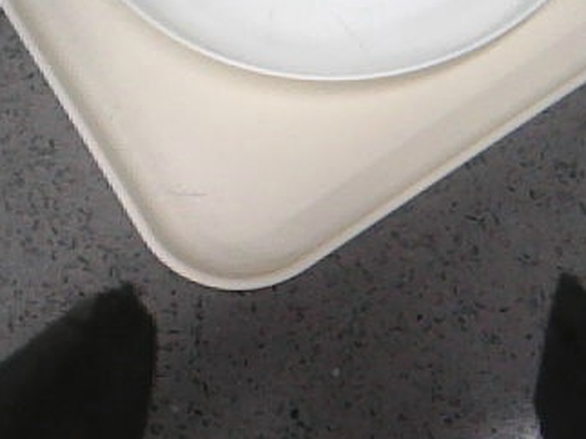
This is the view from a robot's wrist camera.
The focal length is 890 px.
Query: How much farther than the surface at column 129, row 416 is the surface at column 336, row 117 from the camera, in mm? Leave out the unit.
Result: 168
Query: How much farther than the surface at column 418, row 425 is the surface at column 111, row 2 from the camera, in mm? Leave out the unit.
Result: 43
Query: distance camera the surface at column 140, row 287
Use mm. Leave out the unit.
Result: 273
